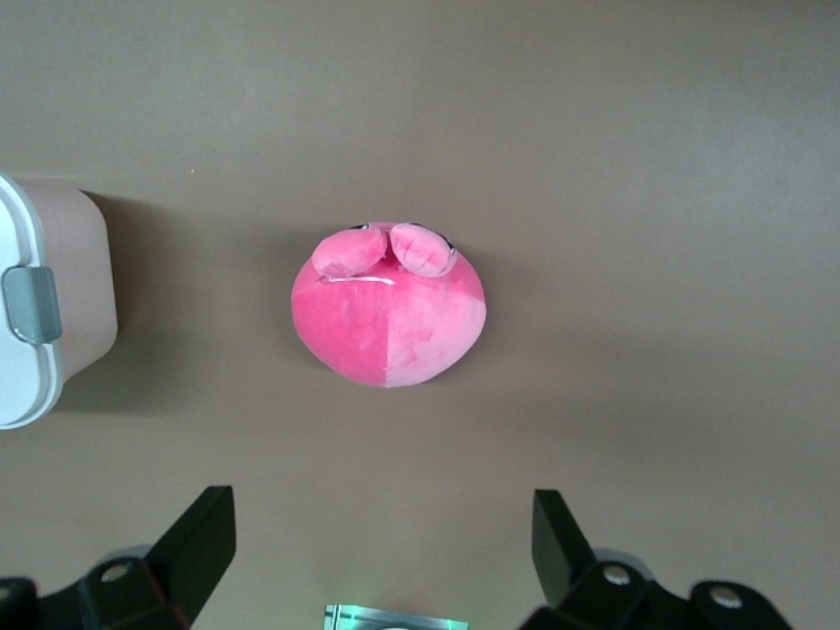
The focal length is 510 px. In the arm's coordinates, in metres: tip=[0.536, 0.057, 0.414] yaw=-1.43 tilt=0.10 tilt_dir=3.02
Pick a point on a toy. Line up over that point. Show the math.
Toy: pixel (389, 309)
Spot straight below the gripper: (416, 315)
Offset right in the picture: about -0.022 m
Offset up in the picture: about 0.008 m
Picture right, in the arm's axes = (cos(yaw), sin(yaw)) = (cos(-1.43), sin(-1.43)) = (0.140, -0.990)
Picture up, in the arm's axes = (-sin(yaw), cos(yaw)) = (0.990, 0.140)
Move = offset right * picture right + offset up * picture up = -0.022 * (0.140, -0.990) + 0.008 * (0.990, 0.140) = (0.005, 0.023) m
Goal = tip + move = (0.536, 0.057) + (0.005, 0.023) = (0.541, 0.080) m
Distance to move = sqrt(0.005^2 + 0.023^2) = 0.024 m
Lined up to begin with (within 0.02 m)? 0.024 >= 0.02, so no
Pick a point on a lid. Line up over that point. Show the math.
Lid: pixel (30, 320)
Spot straight below the gripper: (416, 315)
Offset right in the picture: about -0.318 m
Offset up in the picture: about 0.006 m
Picture right, in the arm's axes = (cos(yaw), sin(yaw)) = (cos(-1.43), sin(-1.43)) = (0.140, -0.990)
Picture up, in the arm's axes = (-sin(yaw), cos(yaw)) = (0.990, 0.140)
Move = offset right * picture right + offset up * picture up = -0.318 * (0.140, -0.990) + 0.006 * (0.990, 0.140) = (-0.039, 0.316) m
Goal = tip + move = (0.536, 0.057) + (-0.039, 0.316) = (0.497, 0.373) m
Distance to move = sqrt((-0.039)^2 + 0.316^2) = 0.318 m
Lined up to begin with (within 0.02 m)? 0.318 >= 0.02, so no
